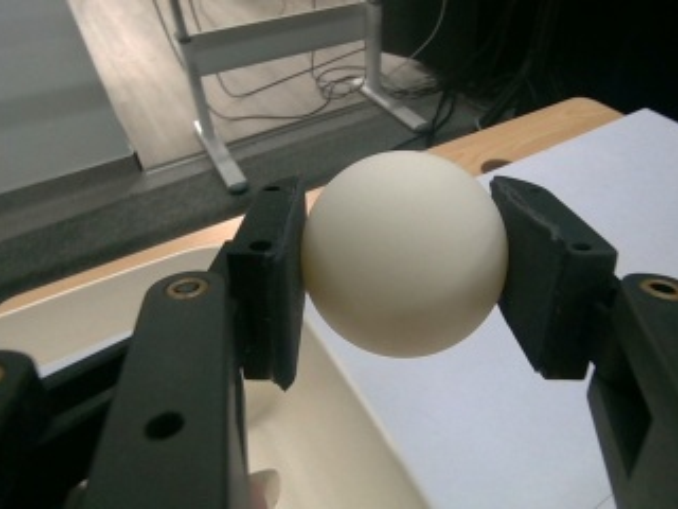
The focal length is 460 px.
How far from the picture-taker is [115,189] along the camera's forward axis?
1.72 m

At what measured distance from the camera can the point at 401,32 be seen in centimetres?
199.5

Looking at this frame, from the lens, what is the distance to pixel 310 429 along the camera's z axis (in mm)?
281

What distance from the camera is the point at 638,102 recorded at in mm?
1324

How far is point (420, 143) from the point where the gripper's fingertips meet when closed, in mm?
1856

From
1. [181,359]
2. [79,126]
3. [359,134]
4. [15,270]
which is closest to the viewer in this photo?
[181,359]

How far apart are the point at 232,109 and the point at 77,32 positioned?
2.337ft

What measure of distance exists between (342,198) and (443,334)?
3.7 cm

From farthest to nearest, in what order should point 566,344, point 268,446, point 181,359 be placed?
point 268,446 > point 566,344 > point 181,359

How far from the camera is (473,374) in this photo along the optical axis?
1.083 ft

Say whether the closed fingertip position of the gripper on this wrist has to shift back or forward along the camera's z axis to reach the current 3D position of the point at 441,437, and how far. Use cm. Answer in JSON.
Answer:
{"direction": "forward", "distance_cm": 18.9}

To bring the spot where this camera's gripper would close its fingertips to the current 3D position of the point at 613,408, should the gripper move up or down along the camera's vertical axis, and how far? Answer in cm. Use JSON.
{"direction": "down", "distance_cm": 3.0}

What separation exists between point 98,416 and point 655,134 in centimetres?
68.5

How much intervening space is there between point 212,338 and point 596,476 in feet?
0.99

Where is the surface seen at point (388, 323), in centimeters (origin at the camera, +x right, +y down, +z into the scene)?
(1.1, 1.5, 9.7)

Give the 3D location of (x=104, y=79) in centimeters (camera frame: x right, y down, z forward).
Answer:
(-119.9, -89.9, 243.0)

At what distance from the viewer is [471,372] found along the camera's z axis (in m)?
0.33

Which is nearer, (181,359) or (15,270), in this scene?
(181,359)

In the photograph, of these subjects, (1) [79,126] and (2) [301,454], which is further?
(1) [79,126]

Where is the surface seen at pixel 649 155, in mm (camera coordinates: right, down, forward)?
(376, -119, 530)

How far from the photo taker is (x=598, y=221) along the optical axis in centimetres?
44.8

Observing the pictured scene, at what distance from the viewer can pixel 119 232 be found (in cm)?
154.7

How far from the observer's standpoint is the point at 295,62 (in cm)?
251.8

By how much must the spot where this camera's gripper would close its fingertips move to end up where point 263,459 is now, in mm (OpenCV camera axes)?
(-60, 136, 191)

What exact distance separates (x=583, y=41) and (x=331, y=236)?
5.526 ft

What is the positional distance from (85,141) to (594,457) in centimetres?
187.4

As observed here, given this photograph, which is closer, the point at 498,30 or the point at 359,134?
the point at 498,30
